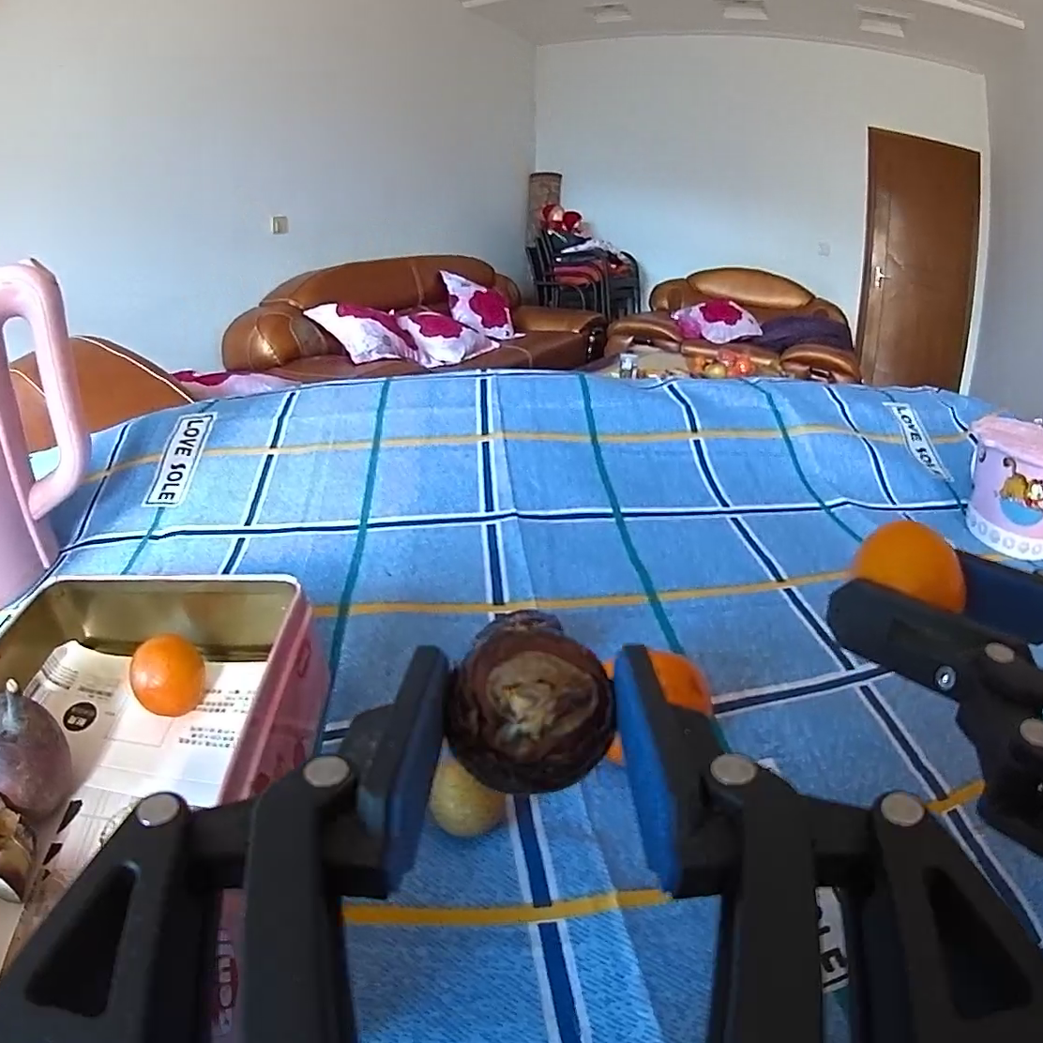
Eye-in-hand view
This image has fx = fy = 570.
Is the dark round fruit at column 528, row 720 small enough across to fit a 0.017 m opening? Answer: nope
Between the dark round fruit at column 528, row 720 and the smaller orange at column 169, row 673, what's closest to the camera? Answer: The dark round fruit, it seems.
